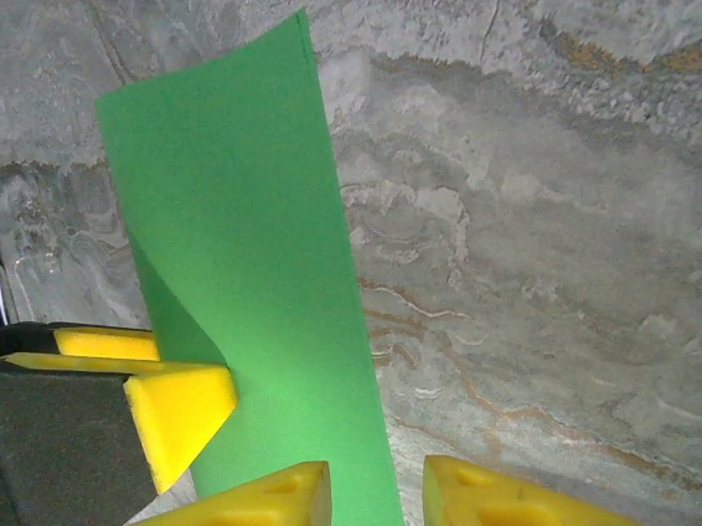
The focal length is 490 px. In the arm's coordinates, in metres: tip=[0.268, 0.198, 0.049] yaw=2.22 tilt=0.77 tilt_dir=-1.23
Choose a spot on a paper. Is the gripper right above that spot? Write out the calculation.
Paper: pixel (220, 151)
Spot straight below the gripper: (473, 417)
Offset right in the picture ≈ -0.086 m
Offset up in the picture ≈ 0.068 m
Picture right, in the arm's axes = (cos(yaw), sin(yaw)) = (cos(2.22), sin(2.22)) = (-0.605, 0.797)
Picture up, in the arm's axes = (-sin(yaw), cos(yaw)) = (-0.797, -0.605)
Move = offset right × picture right + offset up × picture up = -0.086 × (-0.605, 0.797) + 0.068 × (-0.797, -0.605) = (-0.002, -0.110) m
Target = tip + move = (0.268, 0.198) + (-0.002, -0.110) = (0.266, 0.088) m
Distance to move = √((-0.002)² + (-0.110)²) = 0.110 m
Lined up (within 0.02 m)? 0.110 ≥ 0.02, so no
